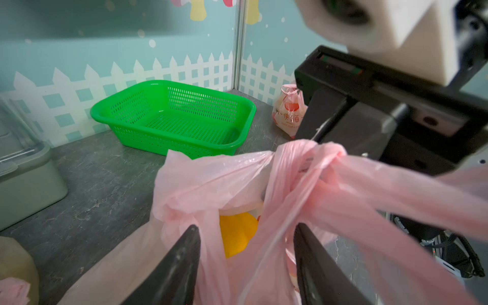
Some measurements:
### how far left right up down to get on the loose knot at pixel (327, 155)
1.6 inches right, 1.9 inches up

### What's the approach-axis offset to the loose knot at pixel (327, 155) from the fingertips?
Approx. 0.4 inches

